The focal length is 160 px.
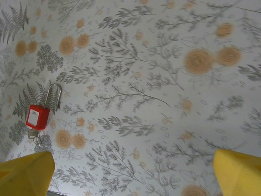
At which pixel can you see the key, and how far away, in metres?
[33, 134], 0.341 metres

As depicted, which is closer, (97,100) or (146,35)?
(146,35)

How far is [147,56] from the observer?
10.52 inches

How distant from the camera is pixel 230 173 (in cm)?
7.9

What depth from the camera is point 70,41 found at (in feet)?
1.08

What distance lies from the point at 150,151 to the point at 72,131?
6.40 inches

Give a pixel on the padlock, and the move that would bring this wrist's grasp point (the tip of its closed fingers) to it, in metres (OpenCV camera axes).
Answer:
[37,116], offset (-0.197, 0.003, 0.235)

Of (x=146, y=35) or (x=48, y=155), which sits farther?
(x=146, y=35)

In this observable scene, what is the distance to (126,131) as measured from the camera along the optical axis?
27.6cm

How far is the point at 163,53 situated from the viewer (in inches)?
10.14

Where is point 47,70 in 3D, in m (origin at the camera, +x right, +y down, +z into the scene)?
(-0.186, -0.061, 0.351)

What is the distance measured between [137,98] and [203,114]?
4.14 inches

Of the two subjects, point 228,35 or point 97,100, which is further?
point 97,100

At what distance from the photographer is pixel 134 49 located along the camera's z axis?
0.28m

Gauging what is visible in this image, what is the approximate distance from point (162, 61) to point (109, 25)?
12.5 cm

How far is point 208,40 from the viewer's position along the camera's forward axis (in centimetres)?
23.3

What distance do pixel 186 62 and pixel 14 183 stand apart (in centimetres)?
24.0

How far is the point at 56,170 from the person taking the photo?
33.0 cm

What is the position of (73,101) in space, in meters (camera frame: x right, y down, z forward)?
(-0.118, 0.006, 0.321)
